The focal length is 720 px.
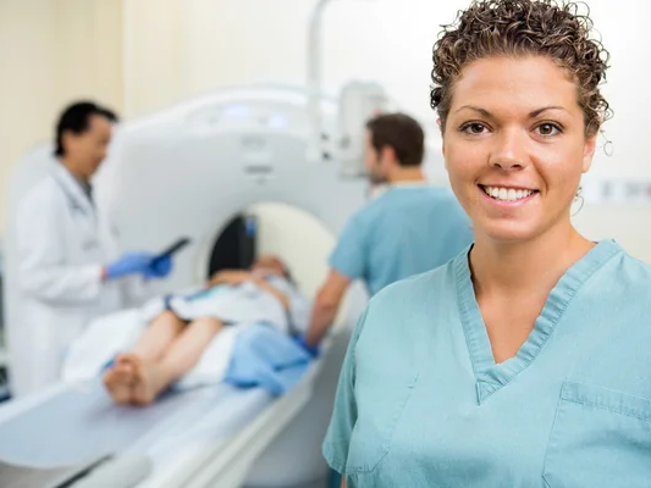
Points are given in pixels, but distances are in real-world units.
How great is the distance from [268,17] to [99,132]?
0.64 metres

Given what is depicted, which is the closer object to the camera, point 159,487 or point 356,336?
point 356,336

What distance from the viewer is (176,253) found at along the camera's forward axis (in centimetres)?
241

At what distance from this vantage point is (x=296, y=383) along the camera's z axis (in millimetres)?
1850

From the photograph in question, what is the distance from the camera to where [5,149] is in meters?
2.58

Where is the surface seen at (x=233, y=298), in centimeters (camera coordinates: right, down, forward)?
(-27, 16, 213)

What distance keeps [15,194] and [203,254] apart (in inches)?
24.4

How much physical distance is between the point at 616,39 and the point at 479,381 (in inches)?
29.1

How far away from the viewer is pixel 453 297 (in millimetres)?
839

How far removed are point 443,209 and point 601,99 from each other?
0.67 meters

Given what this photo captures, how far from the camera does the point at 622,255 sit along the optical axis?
2.53 ft

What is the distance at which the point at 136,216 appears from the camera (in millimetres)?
2316

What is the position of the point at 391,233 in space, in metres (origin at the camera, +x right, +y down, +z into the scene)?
(0.14, -0.02, 1.52)

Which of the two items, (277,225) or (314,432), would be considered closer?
(314,432)

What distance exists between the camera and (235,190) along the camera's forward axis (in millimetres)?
2279

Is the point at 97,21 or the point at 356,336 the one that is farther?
the point at 97,21

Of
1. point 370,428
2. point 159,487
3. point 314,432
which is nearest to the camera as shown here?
point 370,428

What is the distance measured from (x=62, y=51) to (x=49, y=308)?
911mm

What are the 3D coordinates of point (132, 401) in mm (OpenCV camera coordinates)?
(-435, 357, 1622)

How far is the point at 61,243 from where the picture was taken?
219 cm

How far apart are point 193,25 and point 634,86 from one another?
1344 millimetres

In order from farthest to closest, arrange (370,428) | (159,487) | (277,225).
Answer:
1. (277,225)
2. (159,487)
3. (370,428)

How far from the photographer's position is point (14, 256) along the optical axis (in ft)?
7.38
